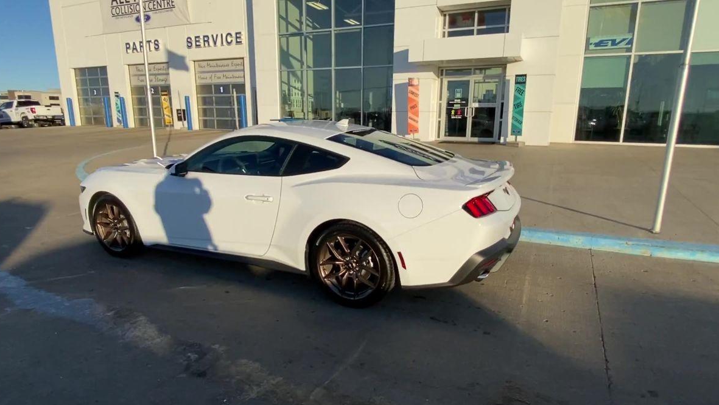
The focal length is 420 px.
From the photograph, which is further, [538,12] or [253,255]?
[538,12]

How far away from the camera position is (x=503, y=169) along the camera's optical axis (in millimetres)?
4027

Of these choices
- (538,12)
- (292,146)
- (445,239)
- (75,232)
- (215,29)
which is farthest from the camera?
(215,29)

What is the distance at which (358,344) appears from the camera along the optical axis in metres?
3.07

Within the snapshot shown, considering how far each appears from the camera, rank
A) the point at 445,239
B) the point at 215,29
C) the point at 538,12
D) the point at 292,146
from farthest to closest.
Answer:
1. the point at 215,29
2. the point at 538,12
3. the point at 292,146
4. the point at 445,239

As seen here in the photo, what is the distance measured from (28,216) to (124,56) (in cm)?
2276

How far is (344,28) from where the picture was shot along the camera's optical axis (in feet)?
57.2

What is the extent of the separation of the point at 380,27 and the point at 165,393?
651 inches

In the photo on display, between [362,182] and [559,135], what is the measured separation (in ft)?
46.8

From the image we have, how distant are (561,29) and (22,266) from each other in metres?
16.1

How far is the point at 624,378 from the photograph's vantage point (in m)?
2.68

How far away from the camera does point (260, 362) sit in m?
2.85

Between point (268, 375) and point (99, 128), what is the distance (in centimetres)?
2880

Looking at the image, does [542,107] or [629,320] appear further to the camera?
[542,107]

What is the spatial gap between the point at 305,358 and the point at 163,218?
2.34m

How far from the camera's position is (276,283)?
4.10 metres

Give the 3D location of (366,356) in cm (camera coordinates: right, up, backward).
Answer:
(5, -106, -292)

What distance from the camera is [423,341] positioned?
3.10 m

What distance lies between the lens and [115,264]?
15.0 ft

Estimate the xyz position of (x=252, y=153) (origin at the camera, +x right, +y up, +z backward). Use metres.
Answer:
(-1.07, 0.49, -4.22)

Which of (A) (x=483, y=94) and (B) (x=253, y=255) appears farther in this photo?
(A) (x=483, y=94)

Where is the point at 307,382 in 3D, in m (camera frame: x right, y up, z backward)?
(-0.32, -1.13, -2.65)

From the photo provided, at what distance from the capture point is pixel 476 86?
15303mm
